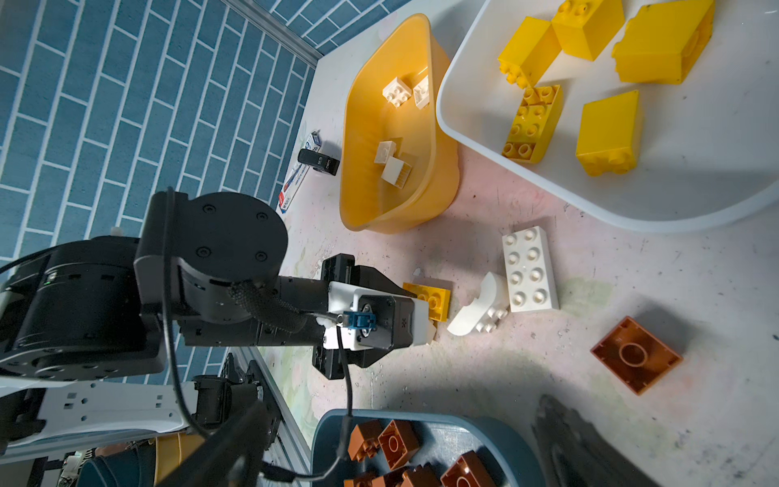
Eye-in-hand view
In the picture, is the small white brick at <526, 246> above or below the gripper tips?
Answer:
above
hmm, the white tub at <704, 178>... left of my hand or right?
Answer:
right
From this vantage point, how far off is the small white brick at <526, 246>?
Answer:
23.0 centimeters
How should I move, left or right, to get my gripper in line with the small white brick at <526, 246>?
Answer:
right
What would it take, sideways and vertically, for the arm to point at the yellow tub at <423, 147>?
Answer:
4.2 centimeters to the right, 4.1 centimeters up
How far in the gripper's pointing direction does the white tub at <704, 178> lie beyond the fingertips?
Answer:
11.3 centimeters
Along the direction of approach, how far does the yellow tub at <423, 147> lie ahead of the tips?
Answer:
32.8 centimeters
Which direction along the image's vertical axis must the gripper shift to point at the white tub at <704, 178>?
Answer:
up
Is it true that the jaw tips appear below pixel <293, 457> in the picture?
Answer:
no
